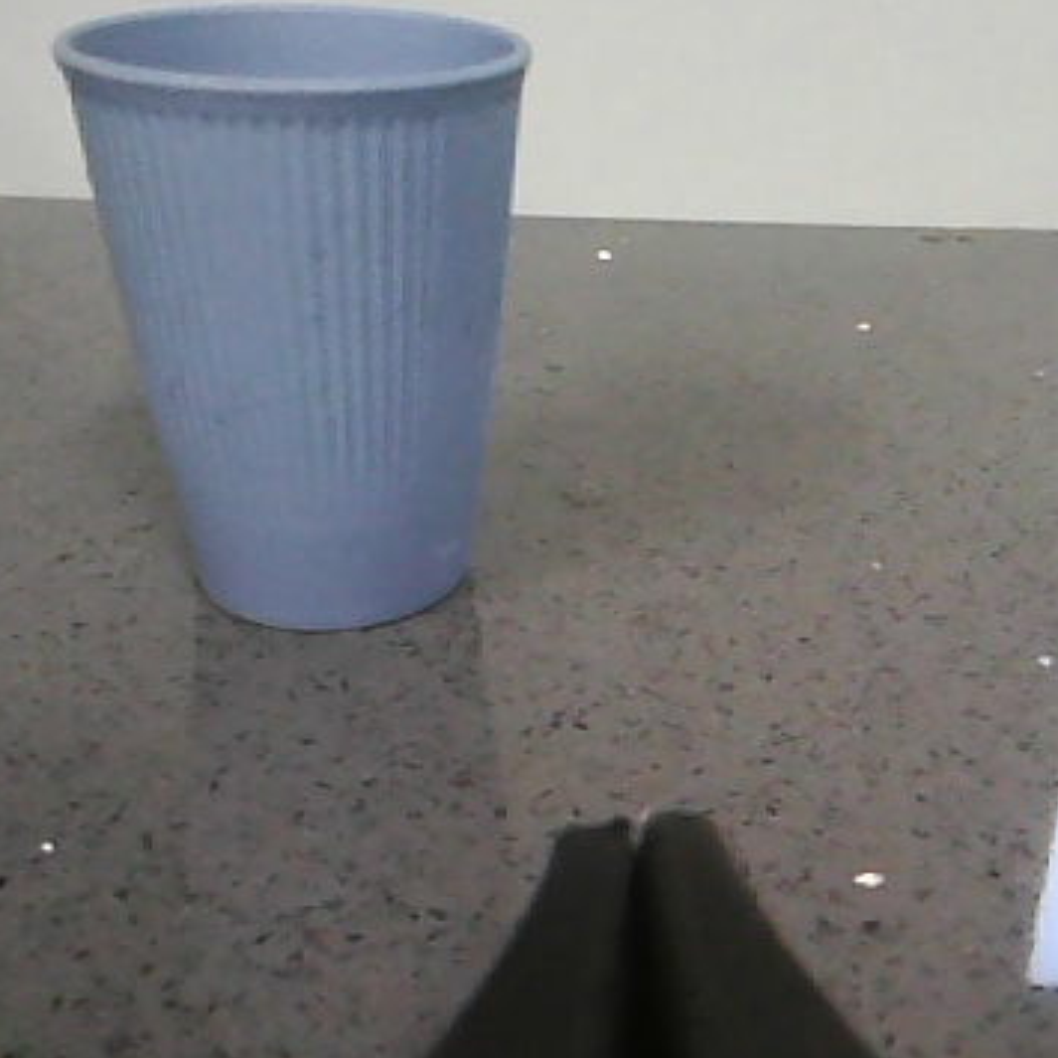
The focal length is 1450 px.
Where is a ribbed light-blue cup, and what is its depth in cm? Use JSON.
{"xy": [305, 308], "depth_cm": 24.8}
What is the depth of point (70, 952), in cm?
20.9
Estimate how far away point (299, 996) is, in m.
0.203
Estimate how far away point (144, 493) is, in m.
0.341
